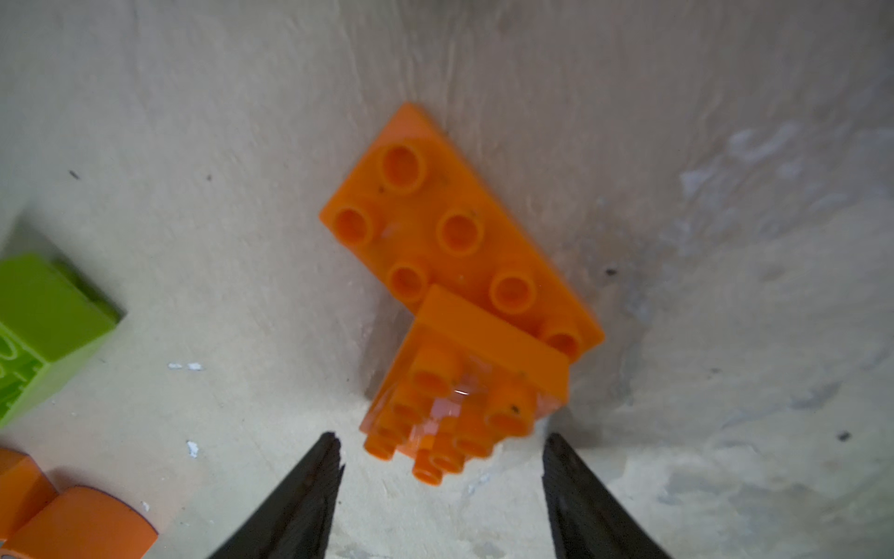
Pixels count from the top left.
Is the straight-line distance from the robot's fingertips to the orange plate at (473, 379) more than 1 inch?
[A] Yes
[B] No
A
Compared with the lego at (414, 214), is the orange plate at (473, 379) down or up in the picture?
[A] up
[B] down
B
